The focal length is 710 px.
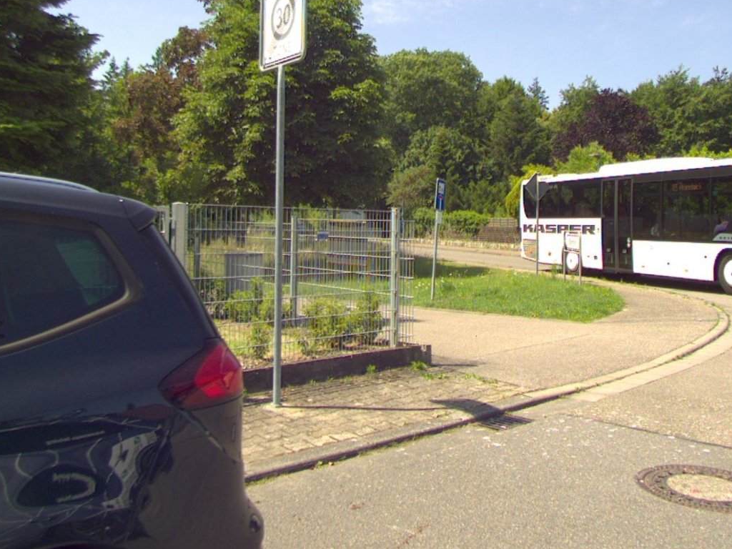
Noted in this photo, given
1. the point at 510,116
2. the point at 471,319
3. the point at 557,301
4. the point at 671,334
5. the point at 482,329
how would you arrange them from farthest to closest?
the point at 510,116, the point at 557,301, the point at 471,319, the point at 482,329, the point at 671,334

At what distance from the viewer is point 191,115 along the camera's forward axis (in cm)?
2081

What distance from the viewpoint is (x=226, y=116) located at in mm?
20731

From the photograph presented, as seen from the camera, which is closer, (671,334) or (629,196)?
(671,334)

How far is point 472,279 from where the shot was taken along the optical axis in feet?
61.9

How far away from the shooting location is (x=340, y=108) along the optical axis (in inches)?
771

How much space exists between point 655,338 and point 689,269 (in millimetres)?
9306

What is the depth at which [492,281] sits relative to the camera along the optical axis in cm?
1779

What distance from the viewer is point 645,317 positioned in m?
11.9

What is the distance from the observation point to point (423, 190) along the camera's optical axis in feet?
190

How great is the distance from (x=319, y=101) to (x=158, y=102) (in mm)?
12195

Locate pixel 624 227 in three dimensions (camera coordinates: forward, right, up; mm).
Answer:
(21094, 7589, 1345)

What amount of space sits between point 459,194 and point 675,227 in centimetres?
3526

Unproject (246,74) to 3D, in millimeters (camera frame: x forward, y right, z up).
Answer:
(19954, -3438, 5529)

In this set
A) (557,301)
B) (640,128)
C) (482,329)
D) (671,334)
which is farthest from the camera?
(640,128)

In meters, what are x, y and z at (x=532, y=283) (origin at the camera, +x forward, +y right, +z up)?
(16.53, 3.84, -0.18)

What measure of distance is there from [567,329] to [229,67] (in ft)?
42.6

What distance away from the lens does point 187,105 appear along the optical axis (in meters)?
20.0

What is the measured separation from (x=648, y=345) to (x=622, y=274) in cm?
1399

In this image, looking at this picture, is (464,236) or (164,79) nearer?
(164,79)

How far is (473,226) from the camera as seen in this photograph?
154ft

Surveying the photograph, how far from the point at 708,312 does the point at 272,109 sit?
12321 millimetres

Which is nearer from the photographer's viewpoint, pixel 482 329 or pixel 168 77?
pixel 482 329
